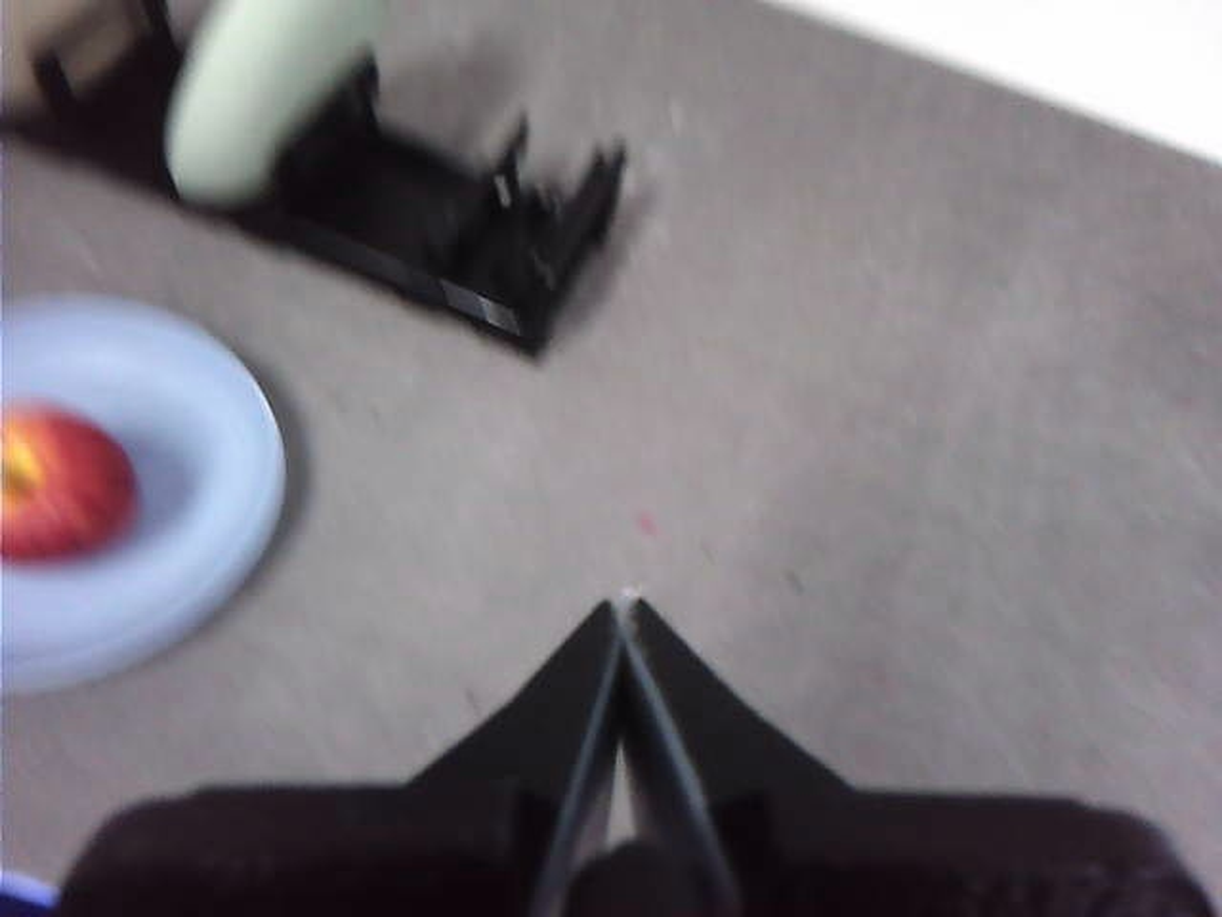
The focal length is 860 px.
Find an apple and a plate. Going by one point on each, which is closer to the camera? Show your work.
Apple: pixel (69, 478), depth: about 36.8 cm
Plate: pixel (125, 363), depth: about 45.4 cm
Compare the depths: 36.8 < 45.4
Answer: apple
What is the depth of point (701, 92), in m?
0.668
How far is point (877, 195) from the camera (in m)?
0.654
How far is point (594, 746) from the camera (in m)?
0.094
